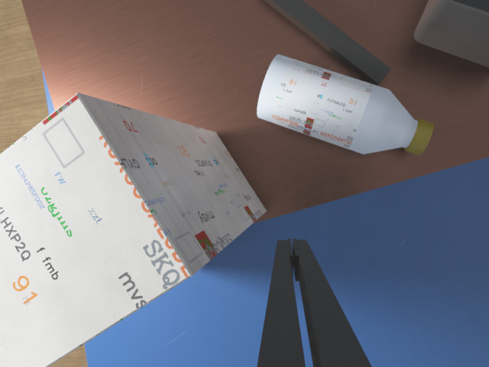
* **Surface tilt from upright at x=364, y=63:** 90°
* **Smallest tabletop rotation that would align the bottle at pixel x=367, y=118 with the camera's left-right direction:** 20°
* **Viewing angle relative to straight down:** 12°
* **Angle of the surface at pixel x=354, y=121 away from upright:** 73°
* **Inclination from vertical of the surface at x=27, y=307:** 90°
